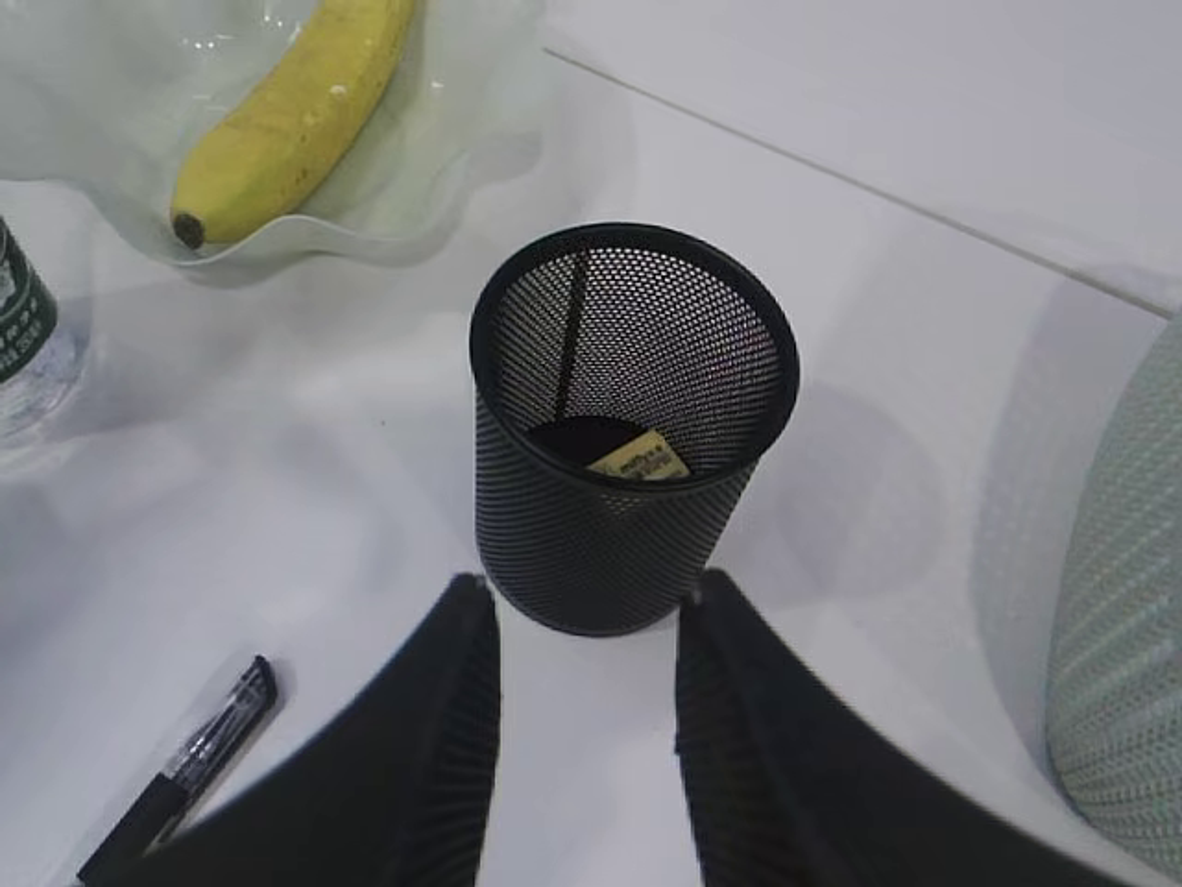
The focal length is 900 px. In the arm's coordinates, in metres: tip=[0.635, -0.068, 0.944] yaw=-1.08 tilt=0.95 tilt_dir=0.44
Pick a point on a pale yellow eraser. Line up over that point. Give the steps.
Pale yellow eraser: at (641, 461)
Spot straight below the gripper: (538, 778)
Gap right in the image ≈ 0.033 m
Gap up in the image ≈ 0.098 m
Image right, in the arm's axes = (cos(yaw), sin(yaw)) = (cos(-1.08), sin(-1.08)) = (0.471, -0.882)
Image up, in the arm's axes = (-sin(yaw), cos(yaw)) = (0.882, 0.471)
Move = gap right · image right + gap up · image up = 0.033 · (0.471, -0.882) + 0.098 · (0.882, 0.471) = (0.102, 0.017) m
Target = tip + move = (0.635, -0.068) + (0.102, 0.017) = (0.737, -0.051) m
Length of the move = √(0.102² + 0.017²) = 0.103 m
Lined up to begin with (within 0.02 m)? 0.103 ≥ 0.02, so no
